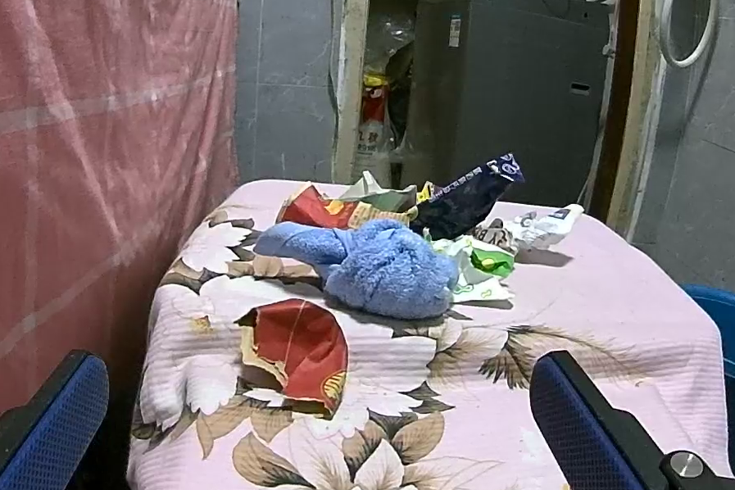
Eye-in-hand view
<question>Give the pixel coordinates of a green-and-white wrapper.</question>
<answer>(484, 269)</answer>
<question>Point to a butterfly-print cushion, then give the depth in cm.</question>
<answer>no butterfly-print cushion in view</answer>
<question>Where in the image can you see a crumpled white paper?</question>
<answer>(546, 226)</answer>
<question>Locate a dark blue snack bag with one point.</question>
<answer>(464, 204)</answer>
